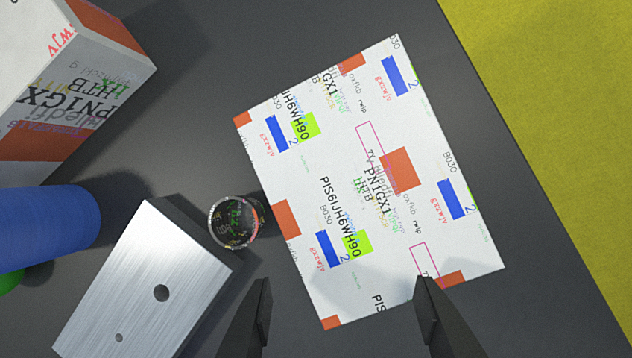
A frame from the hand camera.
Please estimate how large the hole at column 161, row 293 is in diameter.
roughly 0.013 metres

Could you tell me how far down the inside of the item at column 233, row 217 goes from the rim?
roughly 0.021 metres

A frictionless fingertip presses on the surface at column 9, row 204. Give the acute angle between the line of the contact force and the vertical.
roughly 90°

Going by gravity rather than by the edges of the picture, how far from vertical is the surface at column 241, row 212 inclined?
roughly 90°

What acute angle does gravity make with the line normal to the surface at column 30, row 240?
roughly 90°

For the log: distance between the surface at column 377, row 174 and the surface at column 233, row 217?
roughly 0.123 metres

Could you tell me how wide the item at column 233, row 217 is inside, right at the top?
roughly 0.032 metres

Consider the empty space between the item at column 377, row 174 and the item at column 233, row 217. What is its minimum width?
roughly 0.024 metres

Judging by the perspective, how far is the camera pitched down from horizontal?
roughly 80°

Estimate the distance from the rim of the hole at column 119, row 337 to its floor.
roughly 0.004 metres

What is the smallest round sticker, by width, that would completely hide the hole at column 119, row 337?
roughly 0.007 metres

